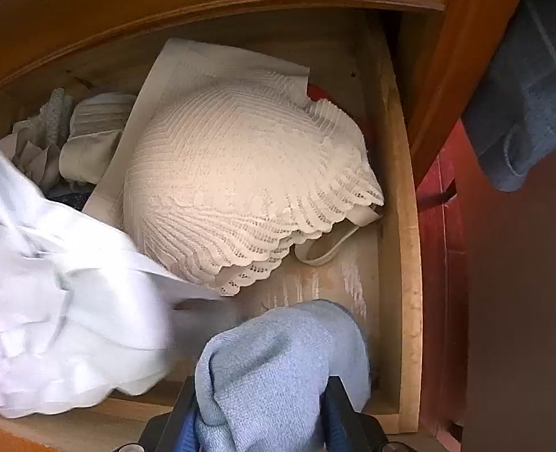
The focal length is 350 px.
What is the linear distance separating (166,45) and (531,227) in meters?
0.292

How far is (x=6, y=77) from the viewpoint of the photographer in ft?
0.448

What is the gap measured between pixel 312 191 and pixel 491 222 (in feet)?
0.748

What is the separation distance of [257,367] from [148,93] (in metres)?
0.195

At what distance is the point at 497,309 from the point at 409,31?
9.56 inches

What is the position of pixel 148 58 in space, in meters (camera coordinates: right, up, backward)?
(-0.115, 0.162, -0.282)

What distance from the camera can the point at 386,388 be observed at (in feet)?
0.523

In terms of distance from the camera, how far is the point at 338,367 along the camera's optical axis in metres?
0.118

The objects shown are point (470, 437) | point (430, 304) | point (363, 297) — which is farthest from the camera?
point (430, 304)

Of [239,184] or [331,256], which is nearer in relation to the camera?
[239,184]

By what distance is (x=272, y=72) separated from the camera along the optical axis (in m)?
0.205

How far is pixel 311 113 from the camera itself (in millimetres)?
183

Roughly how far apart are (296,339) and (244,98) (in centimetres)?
12.8

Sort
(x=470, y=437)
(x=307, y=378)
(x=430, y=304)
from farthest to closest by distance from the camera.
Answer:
(x=430, y=304) > (x=470, y=437) > (x=307, y=378)

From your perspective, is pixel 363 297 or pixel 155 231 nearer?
pixel 155 231

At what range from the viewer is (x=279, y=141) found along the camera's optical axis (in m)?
0.164

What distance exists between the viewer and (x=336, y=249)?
8.28 inches

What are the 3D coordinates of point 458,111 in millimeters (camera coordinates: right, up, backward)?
(100, 69, -170)

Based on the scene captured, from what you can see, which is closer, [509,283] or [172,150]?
[172,150]

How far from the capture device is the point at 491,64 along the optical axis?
0.130 metres

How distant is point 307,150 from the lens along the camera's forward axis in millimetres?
164

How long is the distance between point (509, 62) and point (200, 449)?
0.192 m

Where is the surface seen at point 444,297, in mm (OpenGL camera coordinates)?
(245, -94, -459)
